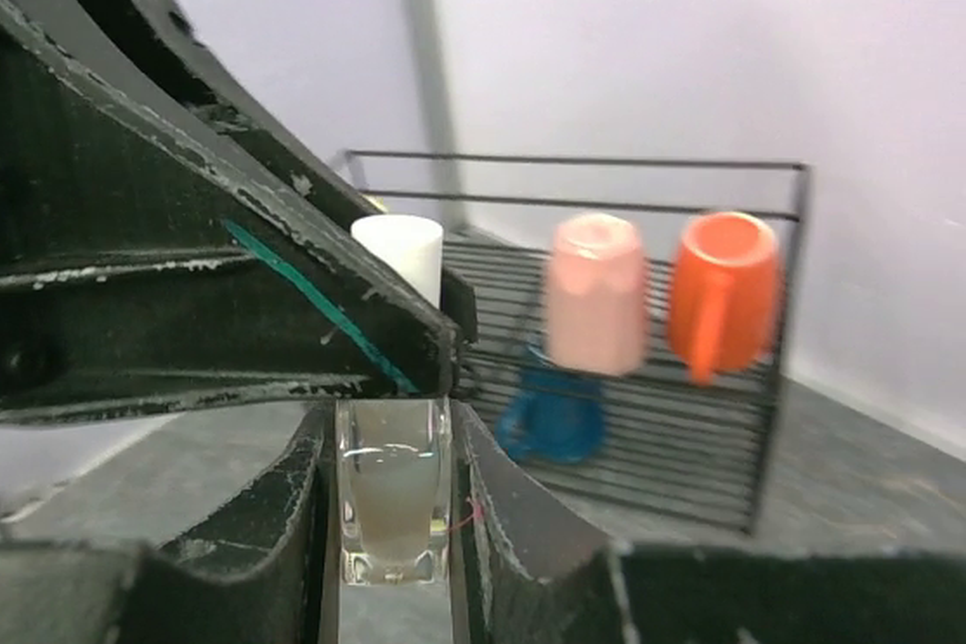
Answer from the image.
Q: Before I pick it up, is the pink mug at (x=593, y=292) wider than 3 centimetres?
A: yep
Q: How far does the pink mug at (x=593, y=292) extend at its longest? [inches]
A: 4.8 inches
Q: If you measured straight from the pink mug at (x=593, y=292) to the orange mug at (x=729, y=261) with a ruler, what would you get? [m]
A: 0.093 metres
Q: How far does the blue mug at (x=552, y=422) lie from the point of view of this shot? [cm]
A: 61.6 centimetres
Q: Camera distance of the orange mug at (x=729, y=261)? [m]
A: 0.465 metres
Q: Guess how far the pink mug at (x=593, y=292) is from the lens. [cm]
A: 49.4 centimetres
